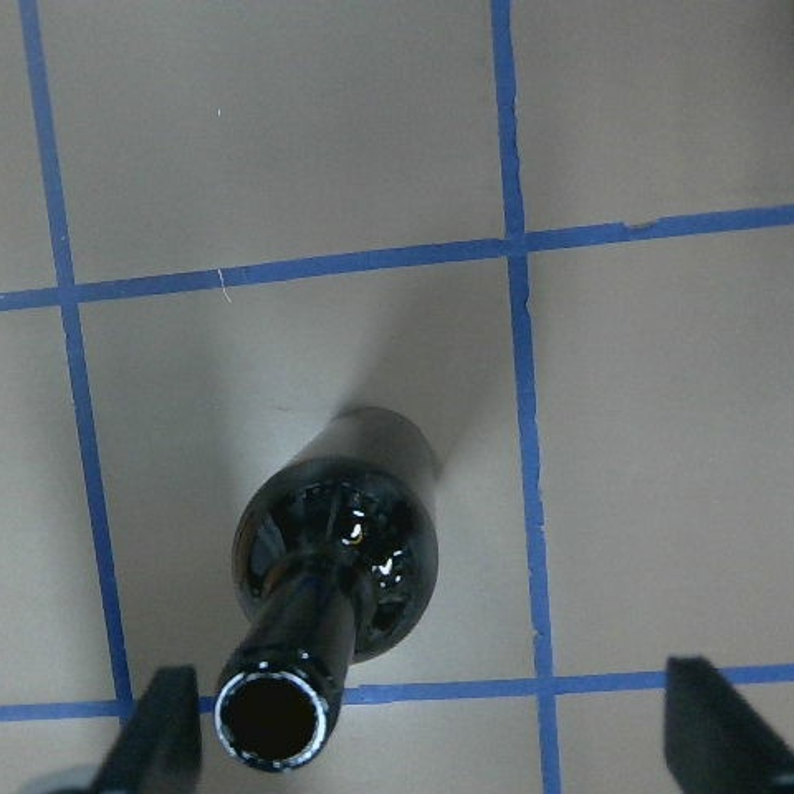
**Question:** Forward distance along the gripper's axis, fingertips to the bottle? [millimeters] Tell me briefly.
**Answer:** 84mm from the fingertips.

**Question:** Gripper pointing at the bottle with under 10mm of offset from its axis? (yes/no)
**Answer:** no

